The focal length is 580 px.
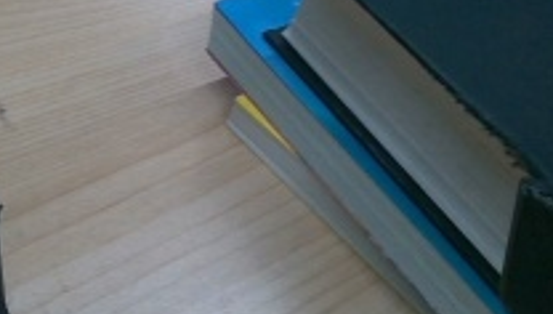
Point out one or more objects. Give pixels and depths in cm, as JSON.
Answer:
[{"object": "yellow-edged book", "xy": [267, 126], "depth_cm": 19.1}]

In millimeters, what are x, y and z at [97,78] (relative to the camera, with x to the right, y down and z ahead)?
(-67, -29, 208)

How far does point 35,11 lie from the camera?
22.1cm

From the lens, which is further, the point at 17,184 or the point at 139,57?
the point at 139,57

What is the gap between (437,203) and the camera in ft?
0.519

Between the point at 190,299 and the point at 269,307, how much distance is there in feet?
0.078

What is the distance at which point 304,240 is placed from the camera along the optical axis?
18.7 centimetres

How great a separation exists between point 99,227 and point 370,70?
0.093 m

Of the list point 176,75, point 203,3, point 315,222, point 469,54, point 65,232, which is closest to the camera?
point 469,54

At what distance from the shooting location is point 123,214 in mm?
178

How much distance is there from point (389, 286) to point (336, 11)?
0.084m

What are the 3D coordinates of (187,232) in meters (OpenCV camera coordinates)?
(-0.028, 0.024, 0.179)

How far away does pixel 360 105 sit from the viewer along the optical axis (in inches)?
6.66

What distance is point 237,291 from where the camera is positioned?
17.2cm

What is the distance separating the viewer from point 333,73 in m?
0.173

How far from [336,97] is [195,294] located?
7.2 cm

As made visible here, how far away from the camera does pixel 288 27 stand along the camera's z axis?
0.182 metres

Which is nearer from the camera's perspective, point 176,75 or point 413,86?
point 413,86
